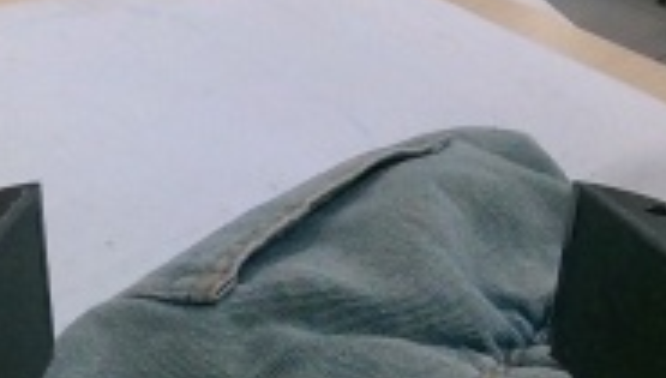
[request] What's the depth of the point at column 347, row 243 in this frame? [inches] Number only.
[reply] 7.2
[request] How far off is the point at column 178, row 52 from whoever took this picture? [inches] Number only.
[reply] 15.5
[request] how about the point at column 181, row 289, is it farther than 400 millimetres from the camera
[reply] no
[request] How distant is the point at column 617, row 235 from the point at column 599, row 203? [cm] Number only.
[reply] 0.5
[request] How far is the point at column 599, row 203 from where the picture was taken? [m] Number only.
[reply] 0.101
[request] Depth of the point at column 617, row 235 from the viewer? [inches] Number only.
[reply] 3.8
